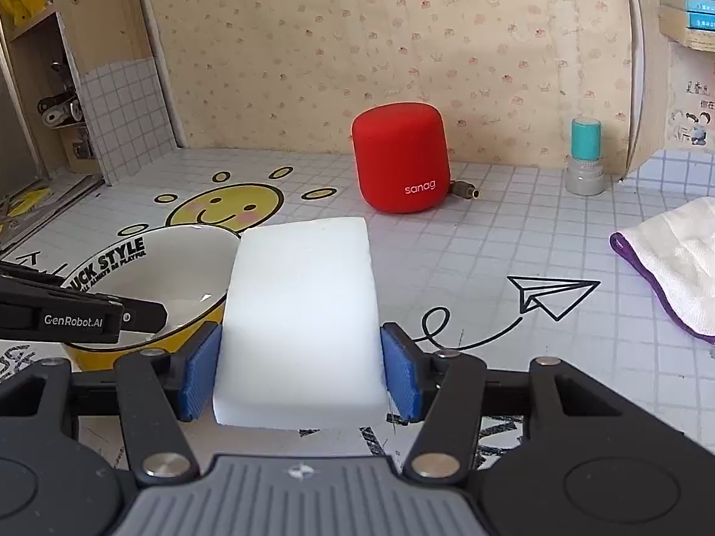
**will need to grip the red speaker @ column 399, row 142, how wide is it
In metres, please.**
Roughly 0.075m.

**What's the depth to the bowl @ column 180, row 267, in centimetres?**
Roughly 28.8cm.

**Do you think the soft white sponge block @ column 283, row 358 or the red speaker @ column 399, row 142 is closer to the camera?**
The soft white sponge block.

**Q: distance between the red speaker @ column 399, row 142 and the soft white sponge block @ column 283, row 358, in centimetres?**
Roughly 25.4cm.

